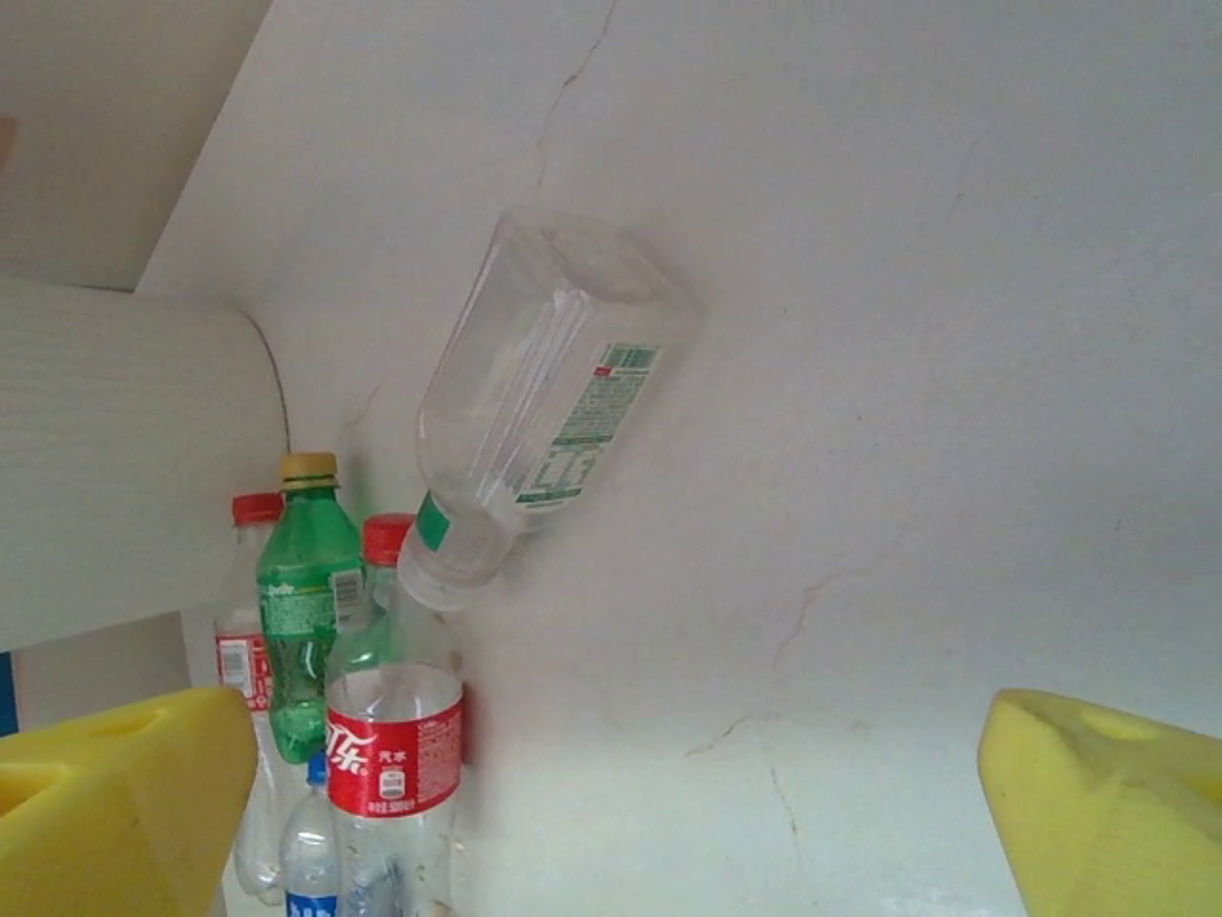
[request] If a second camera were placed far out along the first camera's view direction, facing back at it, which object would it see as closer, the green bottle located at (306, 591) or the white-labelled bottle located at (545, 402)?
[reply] the green bottle
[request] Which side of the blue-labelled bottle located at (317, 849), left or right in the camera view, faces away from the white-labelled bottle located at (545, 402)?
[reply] left
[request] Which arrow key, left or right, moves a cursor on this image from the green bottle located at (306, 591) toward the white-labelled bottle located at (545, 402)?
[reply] right
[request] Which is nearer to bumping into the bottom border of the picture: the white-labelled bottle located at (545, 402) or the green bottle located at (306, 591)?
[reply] the green bottle
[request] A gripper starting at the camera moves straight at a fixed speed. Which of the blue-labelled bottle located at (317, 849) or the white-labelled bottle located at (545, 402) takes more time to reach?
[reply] the blue-labelled bottle
